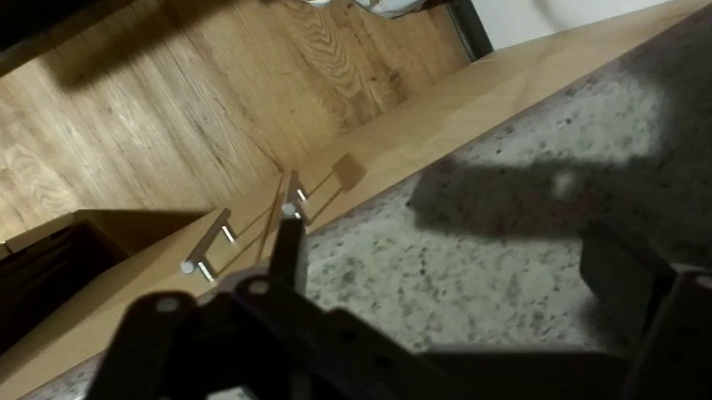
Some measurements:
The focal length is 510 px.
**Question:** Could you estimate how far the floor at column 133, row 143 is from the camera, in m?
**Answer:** About 1.04m from the camera.

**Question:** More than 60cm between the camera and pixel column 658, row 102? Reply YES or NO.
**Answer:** NO

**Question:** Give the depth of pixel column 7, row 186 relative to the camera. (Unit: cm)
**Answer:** Pixel column 7, row 186 sits about 103cm away.

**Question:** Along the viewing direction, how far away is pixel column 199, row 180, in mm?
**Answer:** Around 1073mm.

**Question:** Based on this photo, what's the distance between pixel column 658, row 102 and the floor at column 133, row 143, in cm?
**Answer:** Around 100cm.

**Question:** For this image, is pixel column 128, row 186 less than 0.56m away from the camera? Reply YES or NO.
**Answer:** NO

